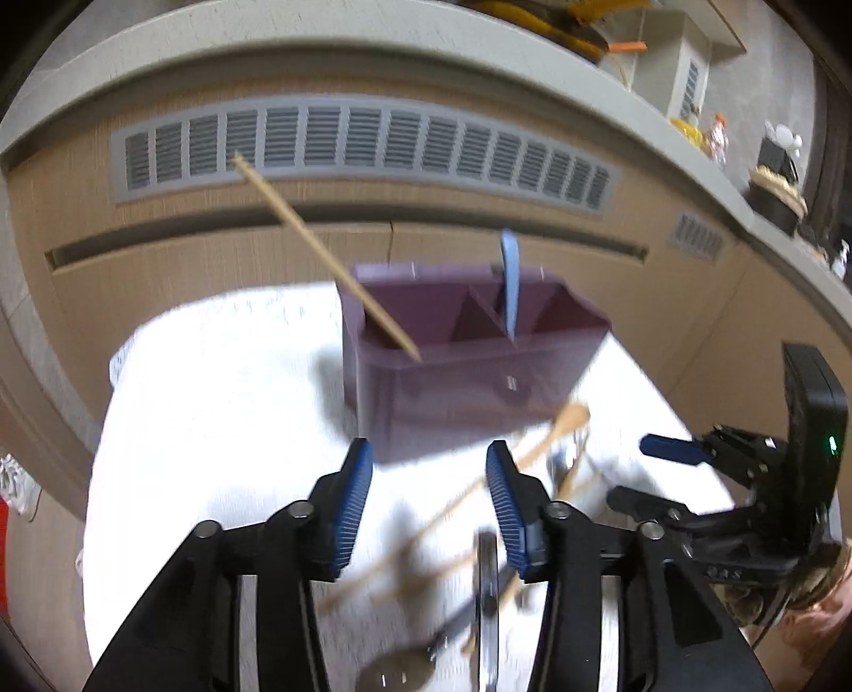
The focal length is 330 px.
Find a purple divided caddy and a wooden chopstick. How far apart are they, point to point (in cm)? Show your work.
Purple divided caddy: pixel (469, 373), depth ≈ 17.6 cm
Wooden chopstick: pixel (320, 250), depth ≈ 16.6 cm
Offset in the image plane ≈ 10.5 cm
Depth offset = 17.6 − 16.6 = 1.0 cm
Distance = √(offset in the image plane² + depth offset²) = √(10.5² + 1.0²) = 10.5 cm
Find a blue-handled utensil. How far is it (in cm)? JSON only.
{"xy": [510, 282], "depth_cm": 24.0}
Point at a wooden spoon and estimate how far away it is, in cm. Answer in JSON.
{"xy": [554, 431], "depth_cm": 26.2}
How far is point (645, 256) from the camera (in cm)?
45.8
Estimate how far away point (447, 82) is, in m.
0.224
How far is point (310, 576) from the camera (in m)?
0.056
